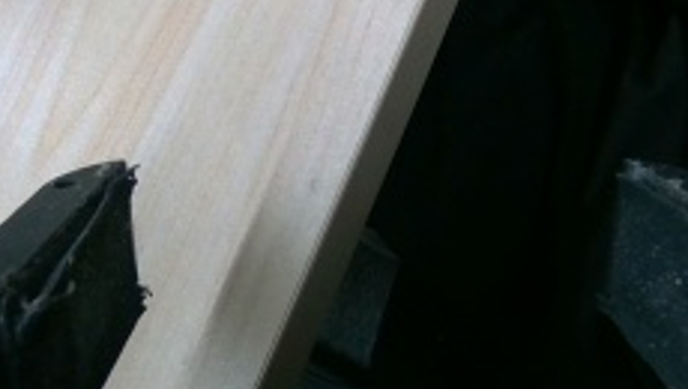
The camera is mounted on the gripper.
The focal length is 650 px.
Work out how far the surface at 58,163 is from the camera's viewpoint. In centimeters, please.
13.1 centimeters
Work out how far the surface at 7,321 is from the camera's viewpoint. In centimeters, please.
6.1 centimeters
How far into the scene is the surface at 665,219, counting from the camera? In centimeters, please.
8.0 centimeters
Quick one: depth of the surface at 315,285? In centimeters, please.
11.1 centimeters
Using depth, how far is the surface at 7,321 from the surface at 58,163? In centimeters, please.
7.7 centimeters
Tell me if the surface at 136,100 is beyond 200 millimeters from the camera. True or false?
false
